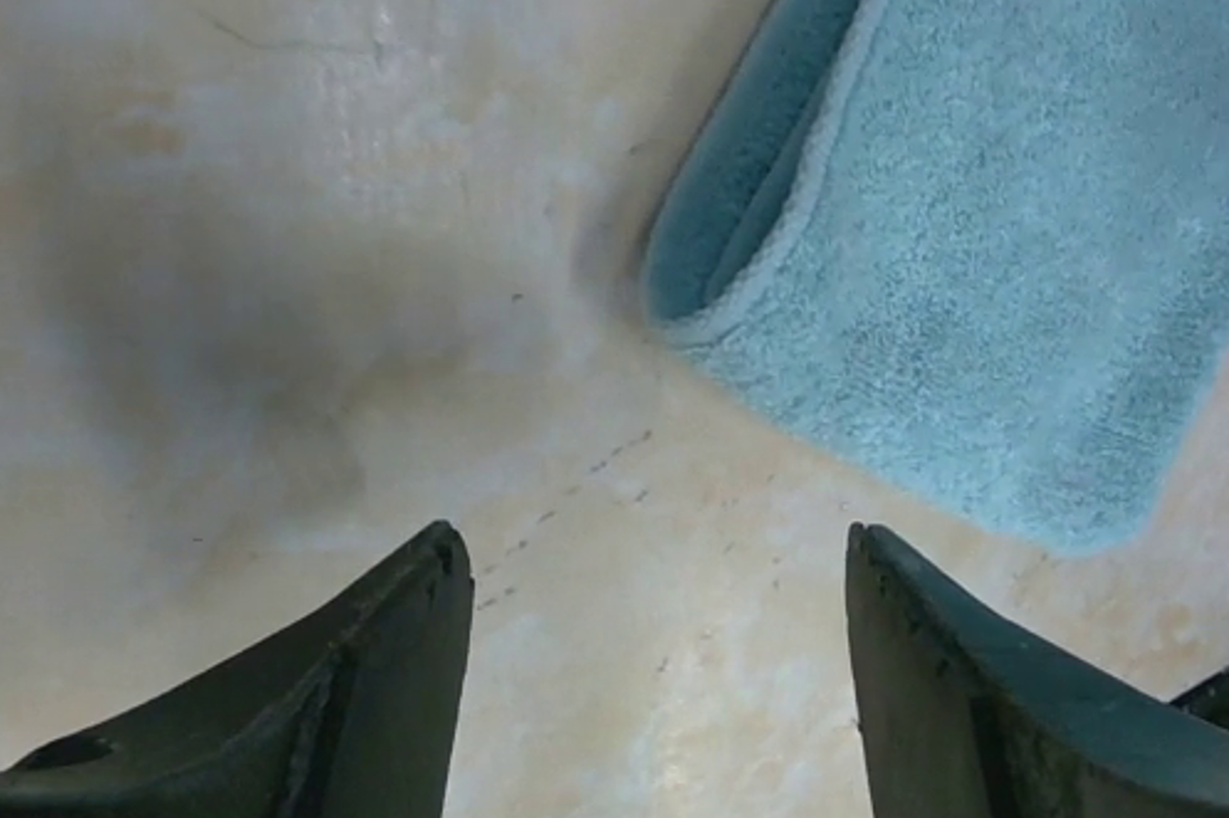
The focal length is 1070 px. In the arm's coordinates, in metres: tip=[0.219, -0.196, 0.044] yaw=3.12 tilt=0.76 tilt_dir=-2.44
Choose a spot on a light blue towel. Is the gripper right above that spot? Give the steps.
Light blue towel: pixel (997, 171)
Where the gripper would land: (531, 462)
Error right in the image: about 0.095 m
Error up in the image: about 0.040 m
Image right, in the arm's axes = (cos(yaw), sin(yaw)) = (cos(3.12), sin(3.12)) = (-1.000, 0.022)
Image up, in the arm's axes = (-sin(yaw), cos(yaw)) = (-0.022, -1.000)
Move = error right * image right + error up * image up = 0.095 * (-1.000, 0.022) + 0.040 * (-0.022, -1.000) = (-0.096, -0.038) m
Target = tip + move = (0.219, -0.196) + (-0.096, -0.038) = (0.123, -0.234) m
Distance to move = sqrt((-0.096)^2 + (-0.038)^2) = 0.103 m
Lined up (within 0.02 m)? 0.103 >= 0.02, so no
